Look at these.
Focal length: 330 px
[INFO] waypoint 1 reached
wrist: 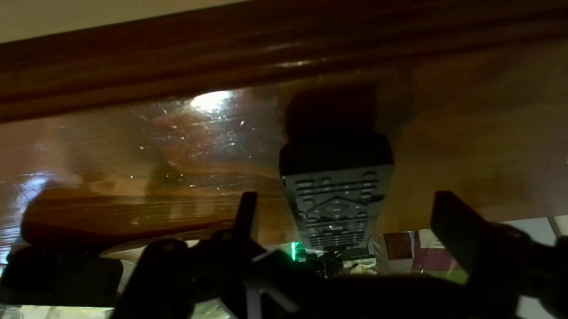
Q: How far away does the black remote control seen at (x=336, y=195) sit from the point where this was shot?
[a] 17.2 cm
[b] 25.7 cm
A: [a]
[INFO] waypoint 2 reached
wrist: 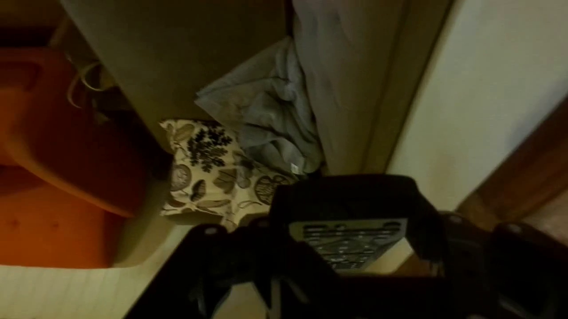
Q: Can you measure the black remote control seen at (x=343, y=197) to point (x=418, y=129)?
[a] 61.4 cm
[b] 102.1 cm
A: [a]
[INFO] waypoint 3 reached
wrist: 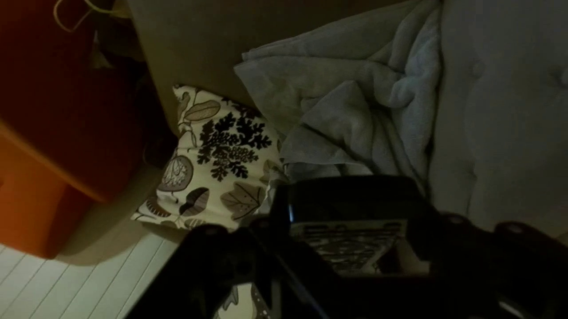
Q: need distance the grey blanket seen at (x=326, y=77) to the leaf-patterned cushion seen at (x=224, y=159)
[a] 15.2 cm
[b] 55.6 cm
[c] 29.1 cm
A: [c]
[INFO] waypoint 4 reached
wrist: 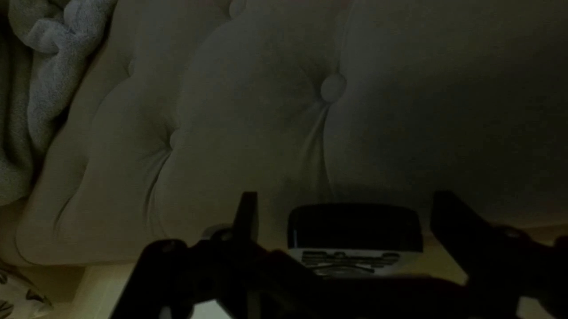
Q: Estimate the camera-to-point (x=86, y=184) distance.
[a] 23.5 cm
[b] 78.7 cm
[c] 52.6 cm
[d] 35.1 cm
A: [d]
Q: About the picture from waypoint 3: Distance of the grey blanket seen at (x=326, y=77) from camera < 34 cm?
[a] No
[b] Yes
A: [a]
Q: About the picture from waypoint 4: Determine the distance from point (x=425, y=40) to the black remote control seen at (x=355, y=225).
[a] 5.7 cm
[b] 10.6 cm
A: [b]
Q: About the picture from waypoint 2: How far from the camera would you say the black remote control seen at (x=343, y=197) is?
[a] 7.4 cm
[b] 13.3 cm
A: [b]
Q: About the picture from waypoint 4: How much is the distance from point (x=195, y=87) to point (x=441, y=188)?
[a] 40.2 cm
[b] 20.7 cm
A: [b]
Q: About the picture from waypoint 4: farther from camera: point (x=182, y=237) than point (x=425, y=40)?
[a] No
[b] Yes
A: [b]
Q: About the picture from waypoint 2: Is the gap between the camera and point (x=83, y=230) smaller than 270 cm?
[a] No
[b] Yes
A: [b]
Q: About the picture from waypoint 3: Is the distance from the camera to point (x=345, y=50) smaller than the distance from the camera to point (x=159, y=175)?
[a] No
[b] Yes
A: [b]
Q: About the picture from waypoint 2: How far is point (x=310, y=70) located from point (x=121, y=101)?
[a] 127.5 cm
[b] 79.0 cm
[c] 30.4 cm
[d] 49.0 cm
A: [b]
